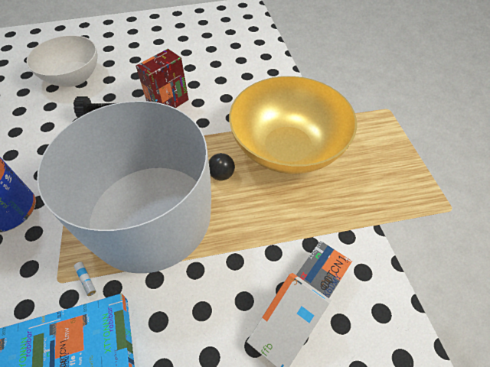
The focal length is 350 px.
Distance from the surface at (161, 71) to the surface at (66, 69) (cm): 24.5 centimetres
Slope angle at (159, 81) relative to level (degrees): 90 degrees
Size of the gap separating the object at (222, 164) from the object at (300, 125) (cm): 1.9 centimetres
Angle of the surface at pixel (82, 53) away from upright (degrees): 36 degrees
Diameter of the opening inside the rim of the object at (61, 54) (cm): 11.4 centimetres
